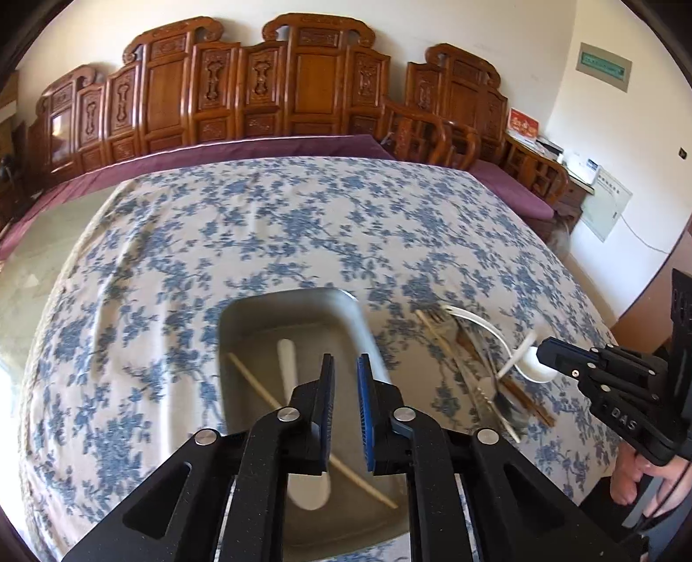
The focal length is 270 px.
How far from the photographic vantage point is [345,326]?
0.854 ft

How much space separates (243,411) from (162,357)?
105 mm

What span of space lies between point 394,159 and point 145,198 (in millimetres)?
890

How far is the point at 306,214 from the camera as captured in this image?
418 mm

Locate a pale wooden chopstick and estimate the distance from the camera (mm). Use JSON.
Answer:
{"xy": [255, 381], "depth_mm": 208}

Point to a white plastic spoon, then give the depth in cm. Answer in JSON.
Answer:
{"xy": [288, 361], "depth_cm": 23.3}

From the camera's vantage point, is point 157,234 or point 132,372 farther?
point 157,234

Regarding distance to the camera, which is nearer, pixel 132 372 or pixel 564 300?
pixel 132 372

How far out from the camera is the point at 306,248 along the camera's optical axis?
354 mm

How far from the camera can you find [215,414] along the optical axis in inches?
7.55

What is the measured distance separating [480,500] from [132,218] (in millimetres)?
556

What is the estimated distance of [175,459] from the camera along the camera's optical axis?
0.166ft

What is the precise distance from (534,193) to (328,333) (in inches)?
57.42

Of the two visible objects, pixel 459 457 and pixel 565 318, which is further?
pixel 565 318

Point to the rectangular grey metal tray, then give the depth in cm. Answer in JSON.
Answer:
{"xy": [363, 326], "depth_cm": 22.3}

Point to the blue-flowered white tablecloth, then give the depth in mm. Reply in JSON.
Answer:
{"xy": [282, 225], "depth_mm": 388}

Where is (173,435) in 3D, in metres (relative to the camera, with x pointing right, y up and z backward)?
(-0.149, -0.130, -0.167)

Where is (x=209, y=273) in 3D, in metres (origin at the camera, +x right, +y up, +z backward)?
(-0.168, 0.011, -0.303)

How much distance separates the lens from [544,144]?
127.9cm

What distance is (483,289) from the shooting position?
13.93 inches

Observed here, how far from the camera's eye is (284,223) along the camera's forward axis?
0.392 metres
